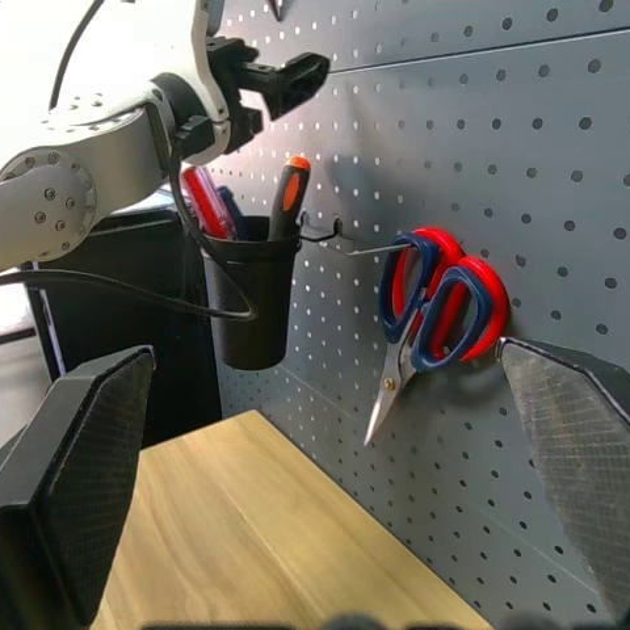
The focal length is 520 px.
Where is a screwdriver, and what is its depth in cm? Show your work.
Position in the image: (286, 206)
Opposite edges: (277, 239), (300, 157)
Size in pixels = √((300 − 277)² + (239 − 157)²) = 85 px
True size ≈ 6.2 cm
Depth = focal length × true size / size in pixels = 520 × 6.2 / 85 = 37.9 cm
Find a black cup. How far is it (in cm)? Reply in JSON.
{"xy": [260, 263], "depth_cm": 38.9}
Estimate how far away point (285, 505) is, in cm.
50.7
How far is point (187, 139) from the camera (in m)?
0.28
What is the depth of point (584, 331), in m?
0.26
